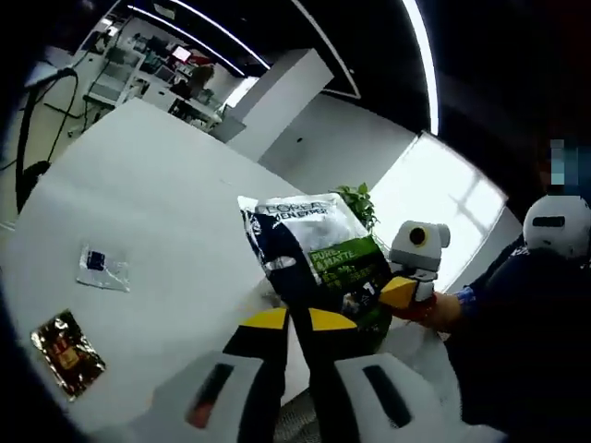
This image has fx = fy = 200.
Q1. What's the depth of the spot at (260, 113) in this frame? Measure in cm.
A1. 267.5 centimetres

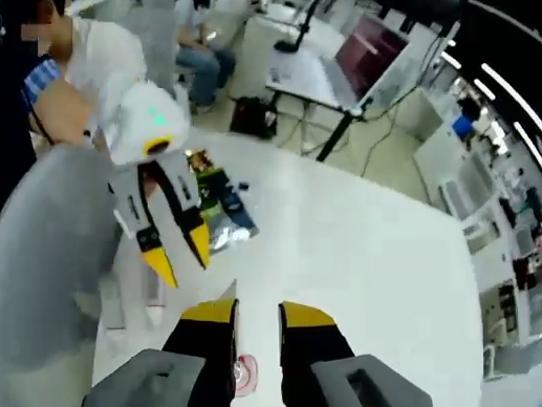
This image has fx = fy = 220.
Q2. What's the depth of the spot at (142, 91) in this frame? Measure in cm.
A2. 13.4 centimetres

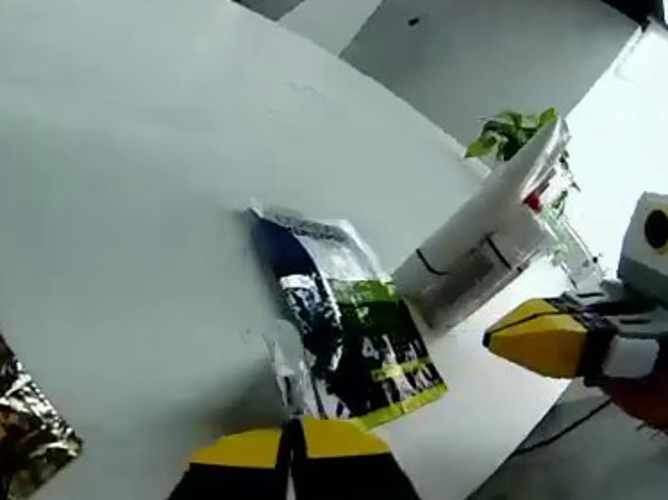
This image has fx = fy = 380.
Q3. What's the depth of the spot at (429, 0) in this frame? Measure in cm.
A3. 305.5 centimetres

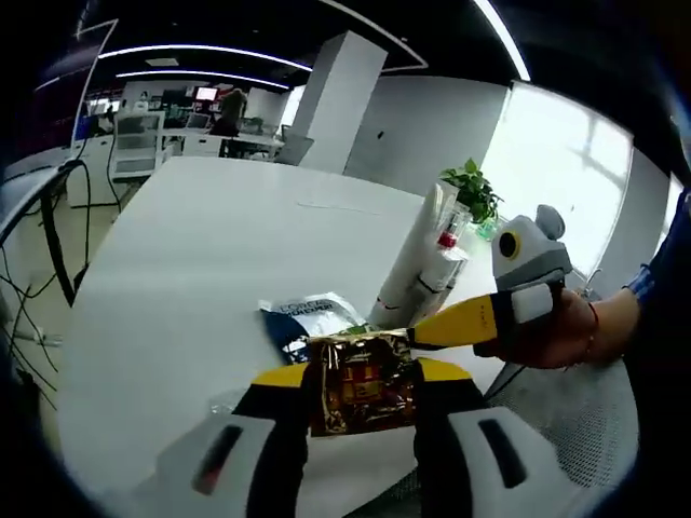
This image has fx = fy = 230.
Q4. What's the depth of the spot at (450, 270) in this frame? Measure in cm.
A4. 22.4 centimetres

